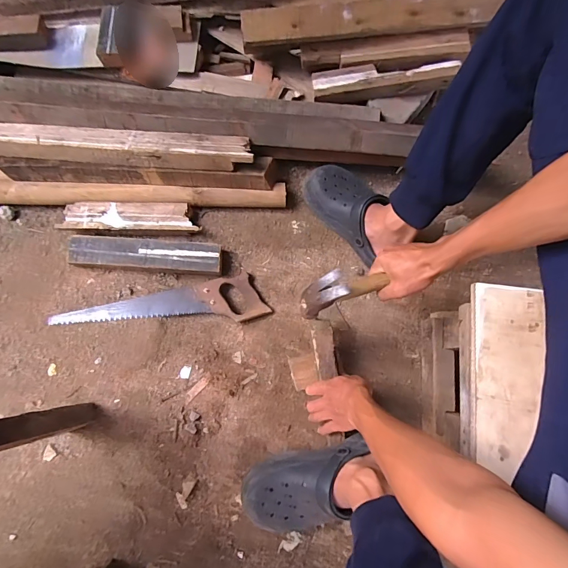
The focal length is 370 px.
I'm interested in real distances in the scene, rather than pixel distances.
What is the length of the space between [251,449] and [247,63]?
82.2 centimetres

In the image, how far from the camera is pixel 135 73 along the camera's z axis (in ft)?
2.524

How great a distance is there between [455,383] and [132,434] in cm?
60.4

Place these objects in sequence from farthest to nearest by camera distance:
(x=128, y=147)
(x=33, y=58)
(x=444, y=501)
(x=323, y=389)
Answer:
(x=33, y=58) > (x=128, y=147) > (x=323, y=389) > (x=444, y=501)

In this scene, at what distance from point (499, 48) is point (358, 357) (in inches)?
20.86

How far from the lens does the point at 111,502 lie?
0.666 metres

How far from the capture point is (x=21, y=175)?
0.732 metres

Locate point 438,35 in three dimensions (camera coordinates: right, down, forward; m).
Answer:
(0.314, -0.504, 0.750)

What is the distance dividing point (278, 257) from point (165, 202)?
10.07 inches

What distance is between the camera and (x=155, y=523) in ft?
2.175

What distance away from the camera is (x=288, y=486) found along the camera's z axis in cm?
58.0

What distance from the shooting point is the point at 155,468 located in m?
0.686

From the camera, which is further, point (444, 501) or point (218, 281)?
point (218, 281)

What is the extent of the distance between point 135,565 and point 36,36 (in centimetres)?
103.8

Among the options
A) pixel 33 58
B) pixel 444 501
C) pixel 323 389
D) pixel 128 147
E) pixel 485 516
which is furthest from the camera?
pixel 33 58

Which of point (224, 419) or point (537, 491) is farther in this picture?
point (224, 419)

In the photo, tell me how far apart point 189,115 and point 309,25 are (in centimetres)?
29.4

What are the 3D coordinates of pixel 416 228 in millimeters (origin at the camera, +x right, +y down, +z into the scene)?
(230, -96, 642)

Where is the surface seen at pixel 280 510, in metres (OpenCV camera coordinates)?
(-0.006, 0.356, 0.580)

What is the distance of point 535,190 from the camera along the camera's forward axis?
15.07 inches

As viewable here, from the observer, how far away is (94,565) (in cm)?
63.2

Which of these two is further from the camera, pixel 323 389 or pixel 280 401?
pixel 280 401

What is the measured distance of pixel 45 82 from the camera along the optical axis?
752 mm
